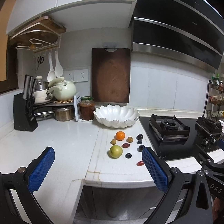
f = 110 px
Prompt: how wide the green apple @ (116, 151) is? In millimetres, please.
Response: 51

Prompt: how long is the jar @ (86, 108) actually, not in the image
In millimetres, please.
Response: 160

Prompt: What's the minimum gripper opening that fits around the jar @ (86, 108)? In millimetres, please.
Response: 96

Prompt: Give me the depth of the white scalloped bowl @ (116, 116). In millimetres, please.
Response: 736

